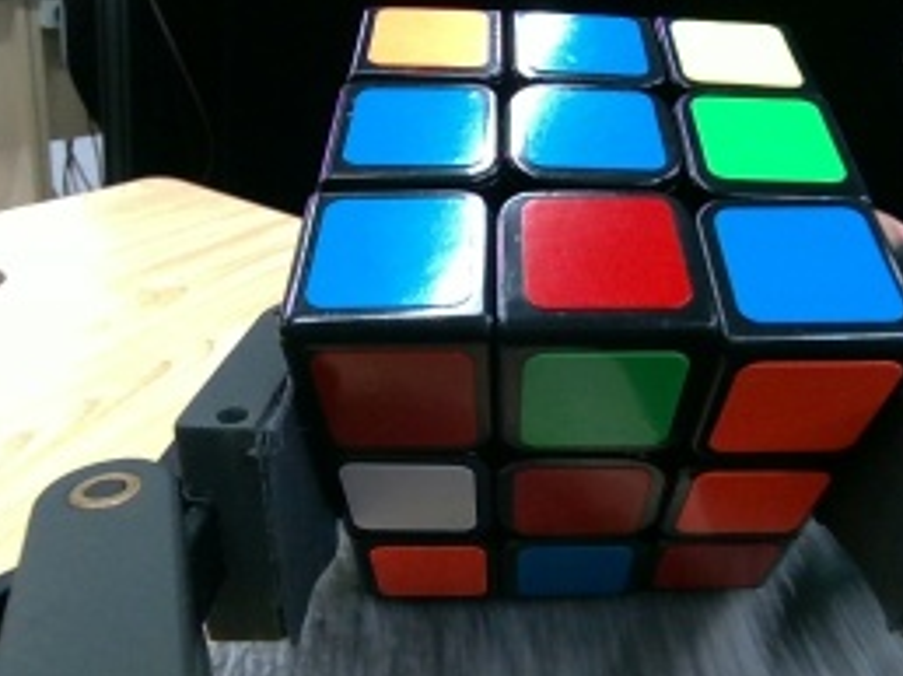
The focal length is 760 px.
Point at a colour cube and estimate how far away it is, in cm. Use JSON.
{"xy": [607, 338], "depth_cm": 7.4}
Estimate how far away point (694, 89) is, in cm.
9.4
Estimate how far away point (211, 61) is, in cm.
141.7
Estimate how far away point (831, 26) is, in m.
0.971
